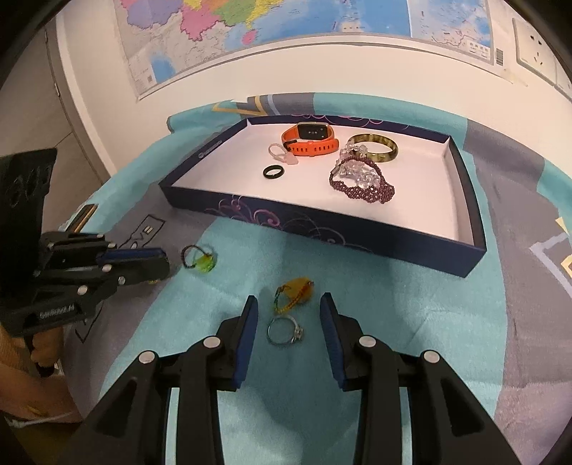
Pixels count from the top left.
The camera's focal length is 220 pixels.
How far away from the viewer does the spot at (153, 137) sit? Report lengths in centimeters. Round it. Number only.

60

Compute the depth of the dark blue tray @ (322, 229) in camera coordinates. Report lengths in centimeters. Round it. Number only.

15

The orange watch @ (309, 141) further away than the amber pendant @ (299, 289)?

Yep

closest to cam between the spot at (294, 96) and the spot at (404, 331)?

spot at (404, 331)

